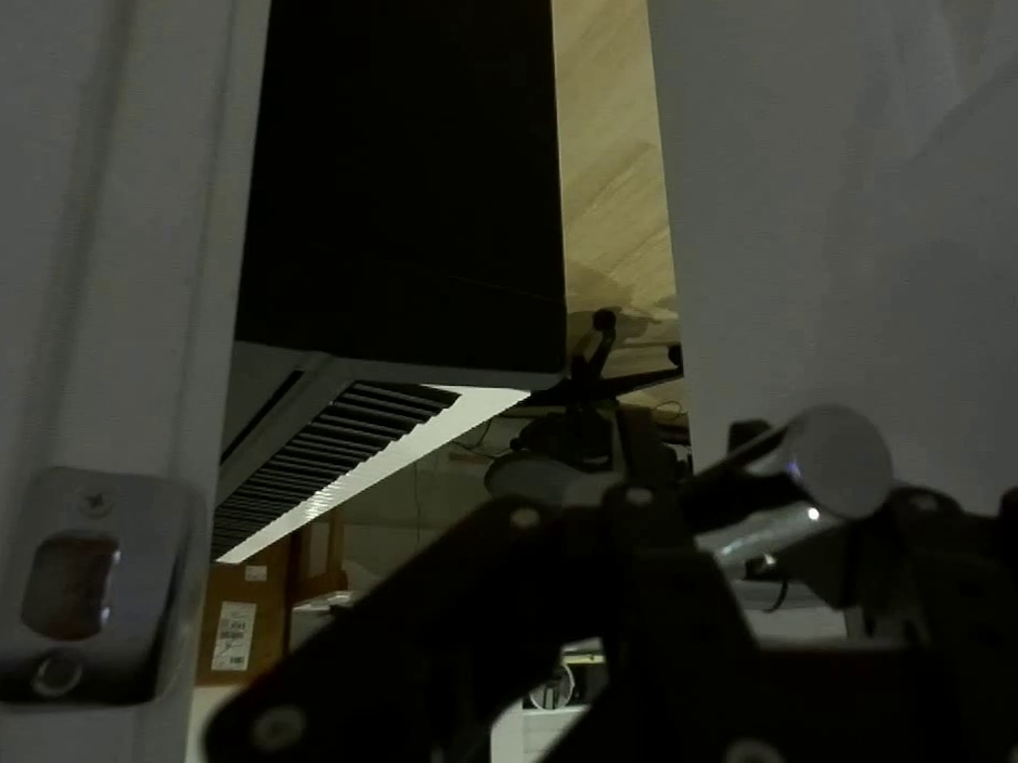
Q: Quick question, how long is the metal strike plate, in centimetres?
A: Approximately 5.6 cm
Q: Estimate the camera's range to the metal strike plate. Give it in centimetres.
A: Approximately 19.9 cm
